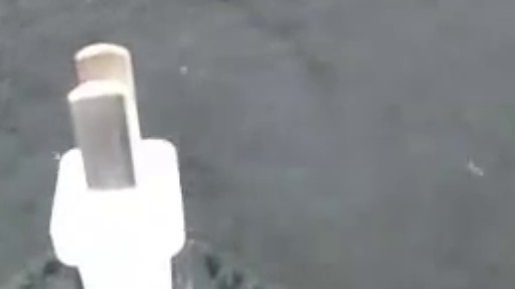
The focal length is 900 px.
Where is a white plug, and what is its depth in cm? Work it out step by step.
Location: (116, 206)
Edges: (52, 242), (184, 242)
Span in pixels = 184 - 52 = 132 px
Actual span ~ 1.8 cm
Depth = focal length * actual span / span in pixels = 900 * 1.8 / 132 = 12.3 cm
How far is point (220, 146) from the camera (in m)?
0.153
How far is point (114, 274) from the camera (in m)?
0.120
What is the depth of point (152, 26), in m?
0.147
